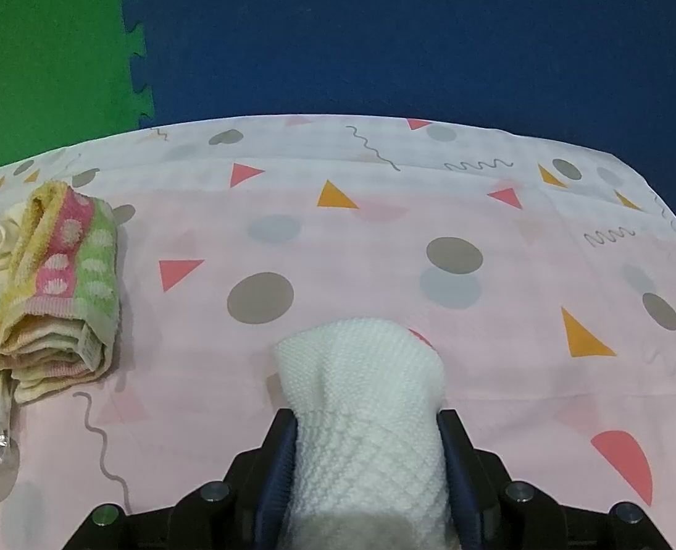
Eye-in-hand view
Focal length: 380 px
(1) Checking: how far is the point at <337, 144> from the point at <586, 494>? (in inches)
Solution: 11.2
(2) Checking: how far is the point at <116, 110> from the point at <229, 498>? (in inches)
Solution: 17.1
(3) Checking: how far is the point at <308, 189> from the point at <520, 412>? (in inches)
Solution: 7.3
